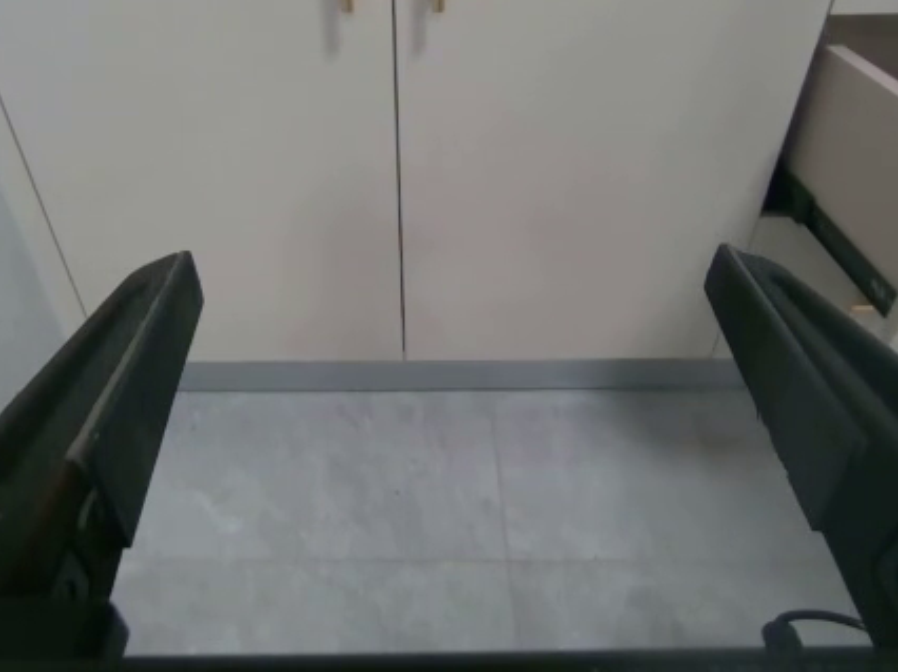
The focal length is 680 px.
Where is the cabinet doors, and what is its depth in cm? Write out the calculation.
Pixel: (388, 125)
Edge pixels: (17, 136), (395, 136)
Apparent size = 395 − 17 = 378 px
Actual size ≈ 40.1 cm
Depth = focal length × actual size ÷ apparent size = 680 × 40.1 ÷ 378 = 72.1 cm
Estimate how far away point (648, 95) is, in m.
0.697
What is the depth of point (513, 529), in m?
0.871
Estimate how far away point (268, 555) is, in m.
0.850
